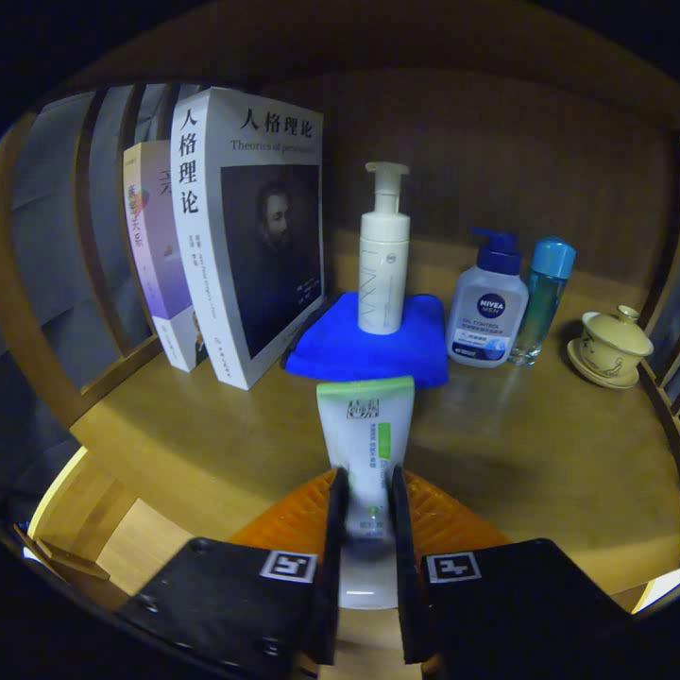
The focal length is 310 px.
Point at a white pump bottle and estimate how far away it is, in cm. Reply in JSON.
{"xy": [383, 255], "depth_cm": 24.4}
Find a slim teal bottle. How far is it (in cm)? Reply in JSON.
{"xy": [544, 297], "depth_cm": 22.9}
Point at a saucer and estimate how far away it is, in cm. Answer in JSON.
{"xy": [599, 379], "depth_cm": 23.8}
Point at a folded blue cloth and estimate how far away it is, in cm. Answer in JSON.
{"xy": [368, 351], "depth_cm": 25.2}
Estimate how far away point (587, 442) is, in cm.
19.5
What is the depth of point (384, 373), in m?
0.242
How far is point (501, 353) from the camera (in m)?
0.256
